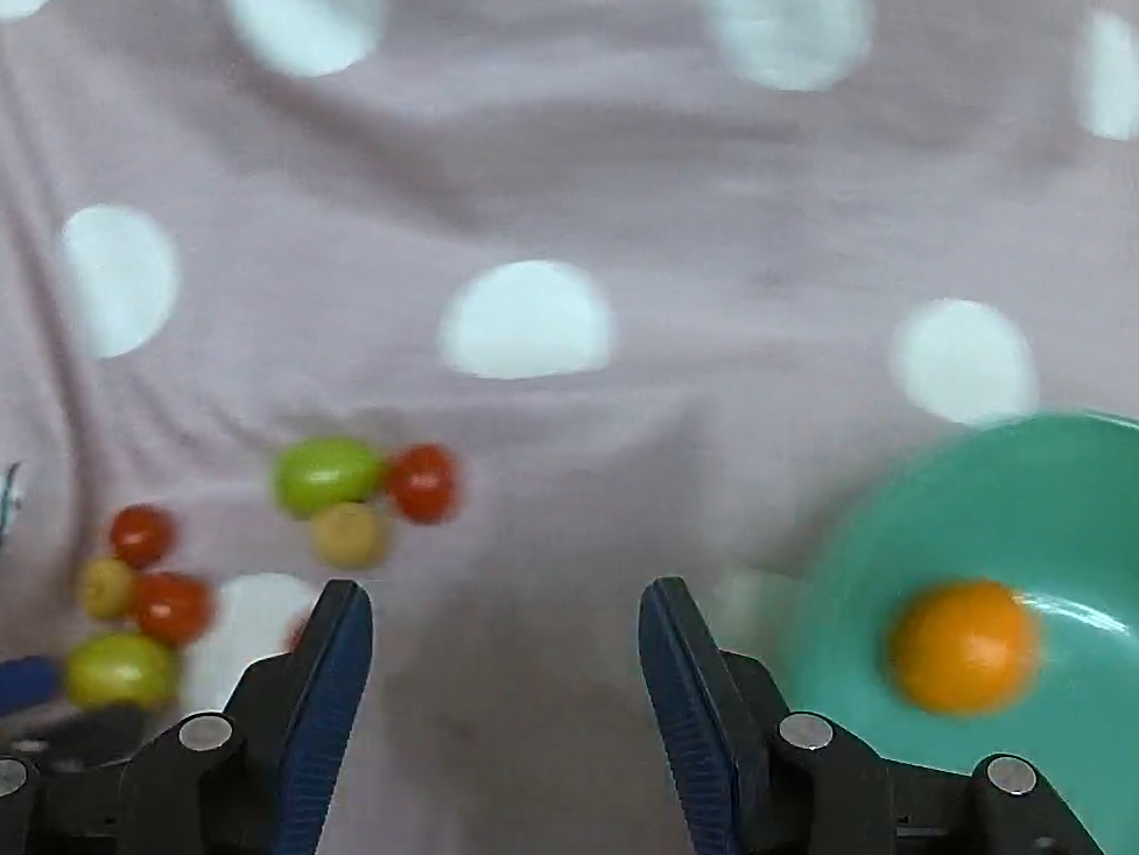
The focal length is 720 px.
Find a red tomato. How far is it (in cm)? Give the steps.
Location: (421, 482)
Edges: (420, 445), (425, 524)
Span in the image = sqrt((425 - 420)^2 + (524 - 445)^2) = 79 px
Actual span: about 3.0 cm
Distance from the camera = focal length * actual span / span in the image = 720 * 3.0 / 79 = 27.3 cm
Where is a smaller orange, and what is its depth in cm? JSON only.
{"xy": [965, 644], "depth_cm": 16.4}
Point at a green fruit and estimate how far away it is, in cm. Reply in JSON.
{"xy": [324, 471], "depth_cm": 26.8}
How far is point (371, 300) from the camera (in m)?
0.31
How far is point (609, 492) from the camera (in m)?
0.24
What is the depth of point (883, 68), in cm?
26.2
